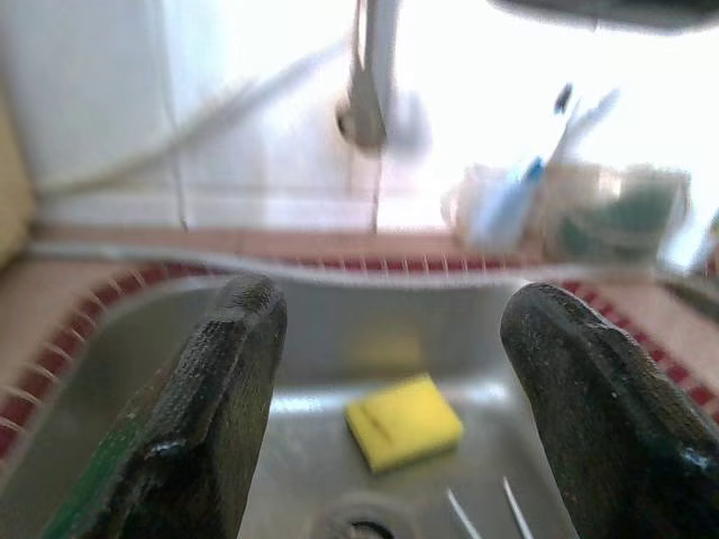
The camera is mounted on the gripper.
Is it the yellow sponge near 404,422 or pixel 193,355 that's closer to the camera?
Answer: Pixel 193,355
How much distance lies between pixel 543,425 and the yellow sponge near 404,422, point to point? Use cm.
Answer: 35.2 cm
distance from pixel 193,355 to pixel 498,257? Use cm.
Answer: 40.3 cm
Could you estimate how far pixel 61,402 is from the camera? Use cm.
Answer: 26.3 cm
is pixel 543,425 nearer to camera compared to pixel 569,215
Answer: Yes
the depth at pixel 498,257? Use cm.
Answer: 43.8 cm
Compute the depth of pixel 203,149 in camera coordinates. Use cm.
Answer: 41.1 cm
